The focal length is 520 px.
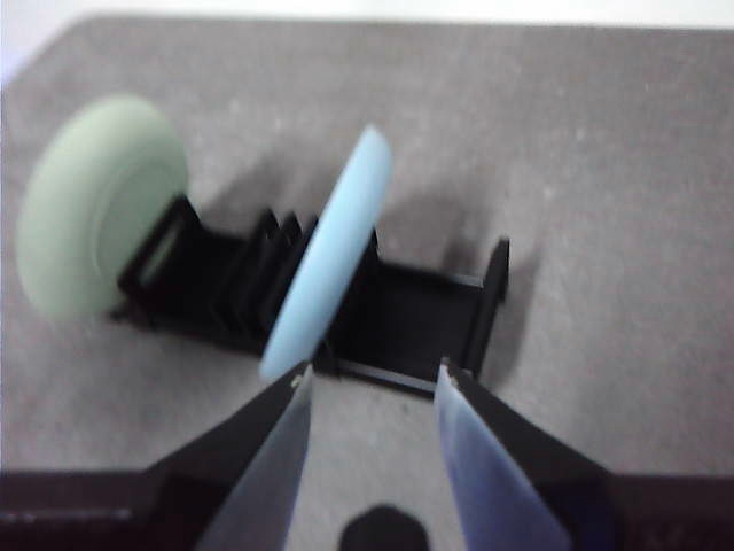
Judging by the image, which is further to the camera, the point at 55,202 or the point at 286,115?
the point at 286,115

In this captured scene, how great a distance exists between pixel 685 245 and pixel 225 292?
38.8 centimetres

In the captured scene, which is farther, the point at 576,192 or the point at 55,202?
the point at 576,192

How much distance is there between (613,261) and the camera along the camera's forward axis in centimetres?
44.9

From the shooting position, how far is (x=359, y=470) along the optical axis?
39.2 cm

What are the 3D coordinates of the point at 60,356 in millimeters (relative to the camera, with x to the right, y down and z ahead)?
(-303, 79, 498)

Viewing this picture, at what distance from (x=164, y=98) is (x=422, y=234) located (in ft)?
1.44

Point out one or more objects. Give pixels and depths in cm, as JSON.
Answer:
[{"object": "rack", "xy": [400, 316], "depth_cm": 45.2}, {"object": "green plate", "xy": [99, 218], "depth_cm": 38.8}]

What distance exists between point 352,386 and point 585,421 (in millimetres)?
180

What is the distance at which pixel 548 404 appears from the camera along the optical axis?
0.39 meters

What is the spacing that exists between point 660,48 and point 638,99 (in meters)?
0.09

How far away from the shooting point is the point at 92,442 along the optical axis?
44.2 cm

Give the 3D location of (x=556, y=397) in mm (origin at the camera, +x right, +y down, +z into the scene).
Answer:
(137, 94, 394)

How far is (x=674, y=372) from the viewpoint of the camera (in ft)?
1.27

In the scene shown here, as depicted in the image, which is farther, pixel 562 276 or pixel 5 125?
pixel 5 125

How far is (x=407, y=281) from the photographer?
1.528 feet

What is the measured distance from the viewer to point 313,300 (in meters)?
0.30

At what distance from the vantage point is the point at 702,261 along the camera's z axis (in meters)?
0.43
